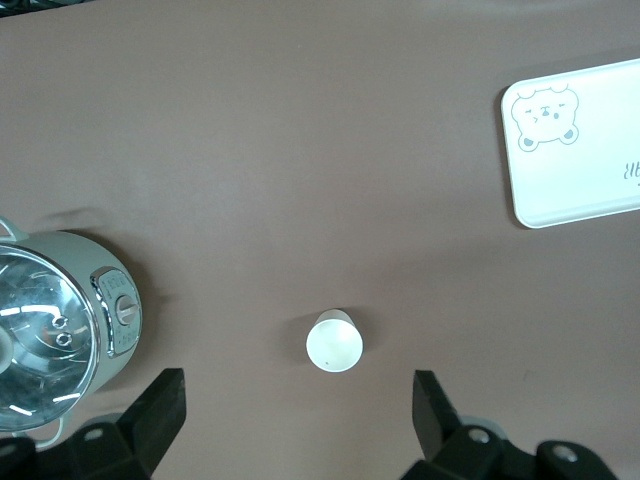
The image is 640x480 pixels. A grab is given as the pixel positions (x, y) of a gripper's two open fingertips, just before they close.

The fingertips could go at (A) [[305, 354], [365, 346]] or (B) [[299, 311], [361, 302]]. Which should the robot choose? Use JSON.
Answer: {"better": "A", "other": "slips"}

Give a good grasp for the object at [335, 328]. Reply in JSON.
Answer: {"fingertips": [[303, 342], [364, 336]]}

